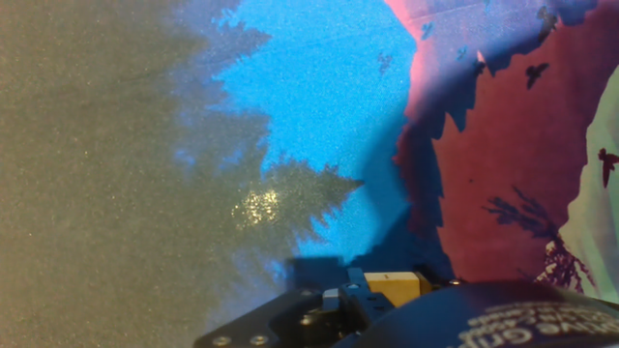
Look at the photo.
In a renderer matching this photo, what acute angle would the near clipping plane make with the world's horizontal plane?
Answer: 1°
